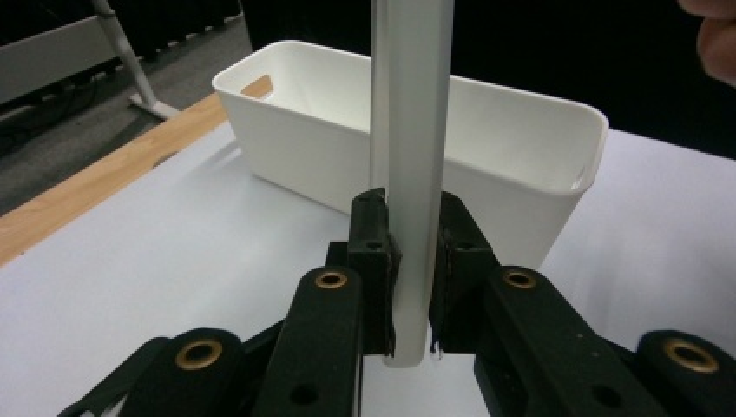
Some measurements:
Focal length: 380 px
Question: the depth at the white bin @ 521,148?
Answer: 0.288 metres.

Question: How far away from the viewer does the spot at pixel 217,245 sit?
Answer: 0.300 metres.

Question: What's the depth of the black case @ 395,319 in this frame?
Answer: This photo doesn't show any black case.

